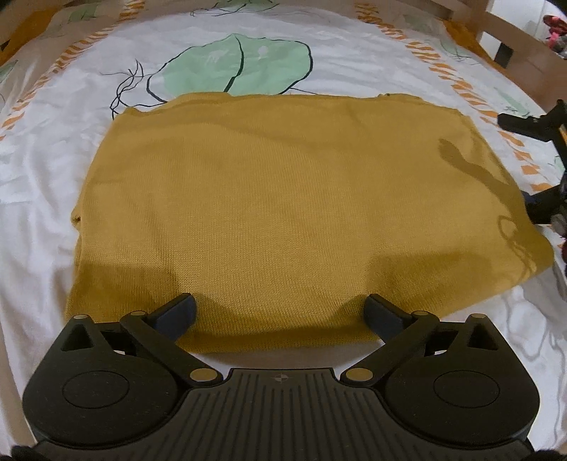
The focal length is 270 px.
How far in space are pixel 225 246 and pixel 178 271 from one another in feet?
0.096

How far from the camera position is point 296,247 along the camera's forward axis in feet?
0.479

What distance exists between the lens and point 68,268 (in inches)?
5.17

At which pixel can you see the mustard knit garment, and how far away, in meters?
[269,213], 0.155 meters

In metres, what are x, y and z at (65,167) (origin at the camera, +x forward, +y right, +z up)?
(0.177, -0.199, 0.065)

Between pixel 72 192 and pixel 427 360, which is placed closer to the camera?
pixel 427 360

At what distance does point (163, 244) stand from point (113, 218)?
44mm

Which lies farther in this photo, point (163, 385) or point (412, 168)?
point (412, 168)

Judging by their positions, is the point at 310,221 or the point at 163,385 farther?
the point at 310,221

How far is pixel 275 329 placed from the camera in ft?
0.415

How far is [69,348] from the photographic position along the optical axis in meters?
0.062

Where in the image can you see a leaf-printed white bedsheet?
(43, 184)

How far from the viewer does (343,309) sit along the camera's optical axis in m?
0.131

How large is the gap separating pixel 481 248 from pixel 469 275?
3.0cm

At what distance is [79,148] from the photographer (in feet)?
0.634

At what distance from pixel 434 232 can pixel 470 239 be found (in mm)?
35

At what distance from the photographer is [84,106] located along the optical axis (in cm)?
23.7

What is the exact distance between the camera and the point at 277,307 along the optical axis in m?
0.130

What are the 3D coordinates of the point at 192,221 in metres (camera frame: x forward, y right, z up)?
(0.149, -0.051, 0.010)
